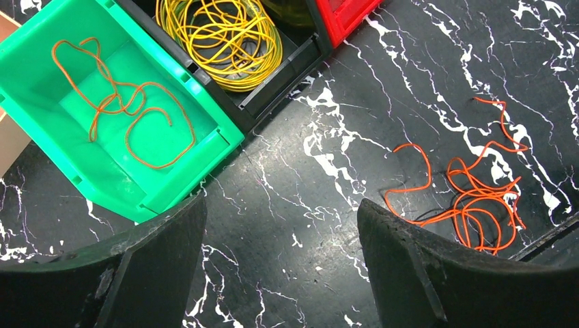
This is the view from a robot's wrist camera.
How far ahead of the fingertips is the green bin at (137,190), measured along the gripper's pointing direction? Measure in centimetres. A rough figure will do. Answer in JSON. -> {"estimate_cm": 8}
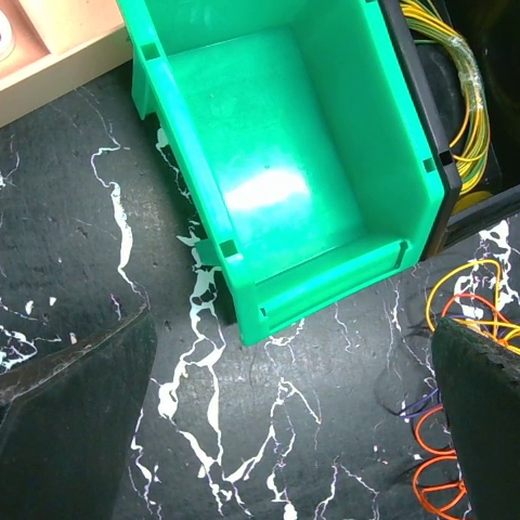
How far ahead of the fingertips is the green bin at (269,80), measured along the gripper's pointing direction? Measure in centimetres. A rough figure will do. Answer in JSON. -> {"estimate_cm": 19}
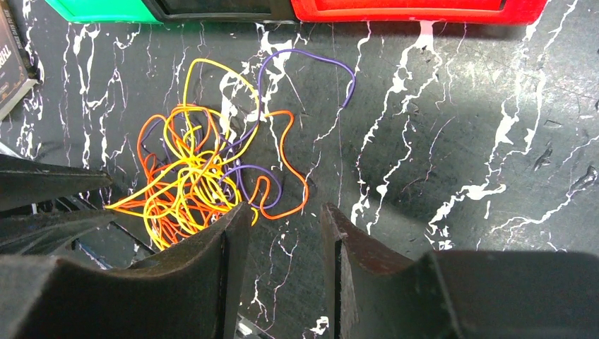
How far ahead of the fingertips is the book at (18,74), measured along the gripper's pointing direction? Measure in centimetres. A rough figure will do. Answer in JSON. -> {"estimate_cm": 27}
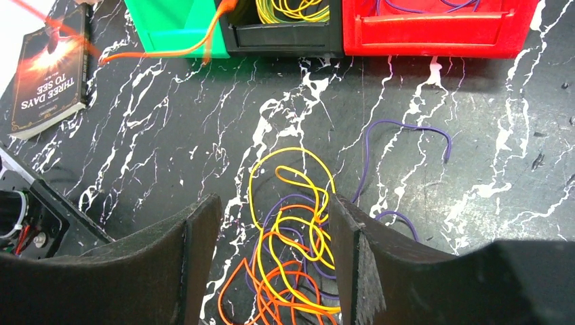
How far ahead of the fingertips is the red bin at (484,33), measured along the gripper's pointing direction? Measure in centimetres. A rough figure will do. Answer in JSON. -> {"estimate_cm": 11}
